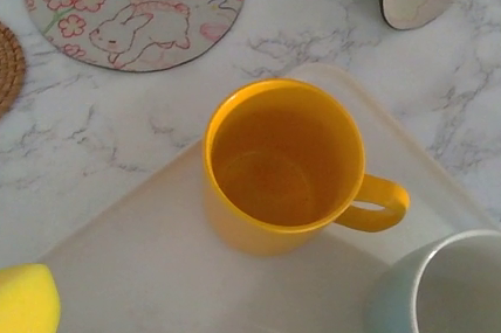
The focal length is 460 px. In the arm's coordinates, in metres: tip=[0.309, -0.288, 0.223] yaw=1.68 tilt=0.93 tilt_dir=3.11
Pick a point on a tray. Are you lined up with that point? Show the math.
Tray: at (166, 281)
Spot straight below the gripper: (228, 325)
Gap right in the image ≈ -0.040 m
Gap up in the image ≈ 0.026 m
Image right, in the arm's axes = (cos(yaw), sin(yaw)) = (cos(1.68), sin(1.68)) = (-0.109, 0.994)
Image up, in the arm's axes = (-sin(yaw), cos(yaw)) = (-0.994, -0.109)
Move = gap right × image right + gap up × image up = -0.040 × (-0.109, 0.994) + 0.026 × (-0.994, -0.109) = (-0.021, -0.043) m
New position = tip + move = (0.309, -0.288) + (-0.021, -0.043) = (0.288, -0.331) m
Length of the move = √((-0.021)² + (-0.043)²) = 0.048 m
Lined up (within 0.02 m)? 0.048 ≥ 0.02, so no
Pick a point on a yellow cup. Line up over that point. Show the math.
Yellow cup: at (282, 164)
Spot straight below the gripper: (228, 325)
Gap right in the image ≈ 0.031 m
Gap up in the image ≈ 0.104 m
Image right, in the arm's axes = (cos(yaw), sin(yaw)) = (cos(1.68), sin(1.68)) = (-0.109, 0.994)
Image up, in the arm's axes = (-sin(yaw), cos(yaw)) = (-0.994, -0.109)
Move = gap right × image right + gap up × image up = 0.031 × (-0.109, 0.994) + 0.104 × (-0.994, -0.109) = (-0.107, 0.019) m
New position = tip + move = (0.309, -0.288) + (-0.107, 0.019) = (0.202, -0.269) m
Length of the move = √((-0.107)² + 0.019²) = 0.109 m
Lined up already (within 0.02 m)? 0.109 ≥ 0.02, so no
